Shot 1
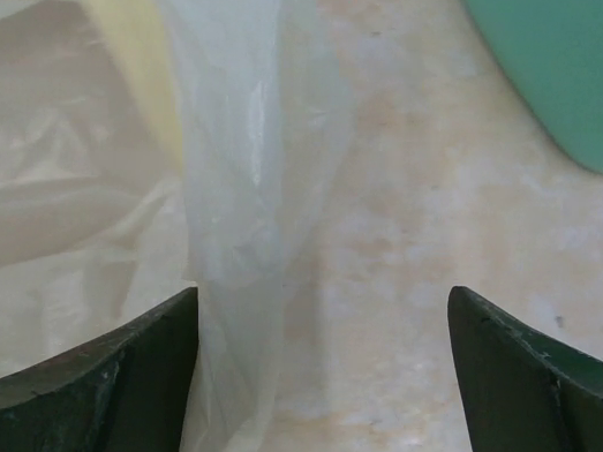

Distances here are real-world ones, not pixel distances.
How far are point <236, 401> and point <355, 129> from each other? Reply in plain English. approx 14.3 cm
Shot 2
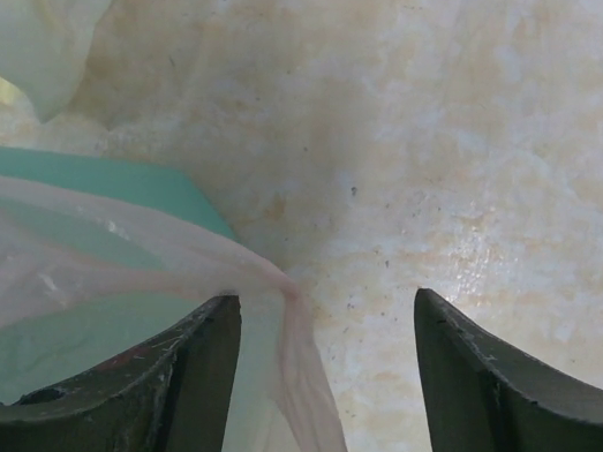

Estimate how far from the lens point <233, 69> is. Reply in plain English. The camera is 35.3 cm from point <233, 69>.
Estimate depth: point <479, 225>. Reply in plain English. Approximately 34.0 cm.
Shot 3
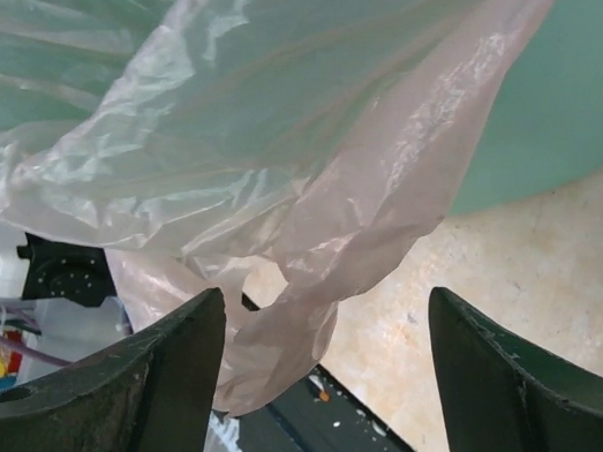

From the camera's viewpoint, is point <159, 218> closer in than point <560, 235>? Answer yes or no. yes
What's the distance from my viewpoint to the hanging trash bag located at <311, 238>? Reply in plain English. 13.3 cm from the camera.
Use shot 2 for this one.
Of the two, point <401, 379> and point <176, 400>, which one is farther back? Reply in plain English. It's point <401, 379>.
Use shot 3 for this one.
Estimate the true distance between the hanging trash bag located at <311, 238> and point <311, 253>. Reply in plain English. approx 0.4 cm
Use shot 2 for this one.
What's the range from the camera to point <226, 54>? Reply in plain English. It's roughly 35.3 cm from the lens.
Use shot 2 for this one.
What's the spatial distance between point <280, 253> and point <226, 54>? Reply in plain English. 14.4 cm
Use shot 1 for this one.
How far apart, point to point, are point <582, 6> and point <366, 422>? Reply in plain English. Best guess: 20.2 cm.
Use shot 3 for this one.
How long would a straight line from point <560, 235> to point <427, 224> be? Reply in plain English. Approximately 19.1 cm.
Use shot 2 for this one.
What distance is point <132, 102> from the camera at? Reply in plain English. It's roughly 36.8 cm from the lens.
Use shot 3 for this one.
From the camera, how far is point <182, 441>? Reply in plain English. About 10.7 cm.
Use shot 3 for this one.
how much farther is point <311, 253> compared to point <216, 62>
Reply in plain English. Looks like 3.9 cm.
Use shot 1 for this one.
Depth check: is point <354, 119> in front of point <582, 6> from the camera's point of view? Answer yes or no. no
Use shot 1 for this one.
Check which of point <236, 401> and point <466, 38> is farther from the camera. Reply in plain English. I'd go with point <466, 38>.
